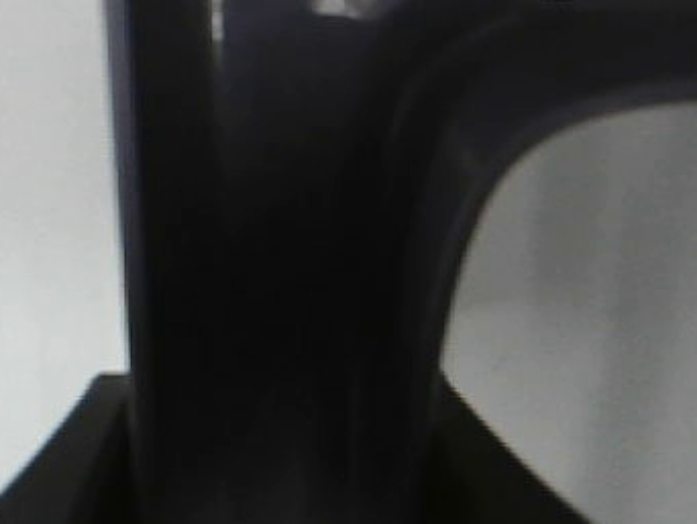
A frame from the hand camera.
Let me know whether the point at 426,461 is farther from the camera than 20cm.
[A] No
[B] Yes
A
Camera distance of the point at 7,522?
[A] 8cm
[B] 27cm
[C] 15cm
A
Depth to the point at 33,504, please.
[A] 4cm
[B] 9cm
B
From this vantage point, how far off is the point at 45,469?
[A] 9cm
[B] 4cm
A
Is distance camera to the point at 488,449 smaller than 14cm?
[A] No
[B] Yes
B
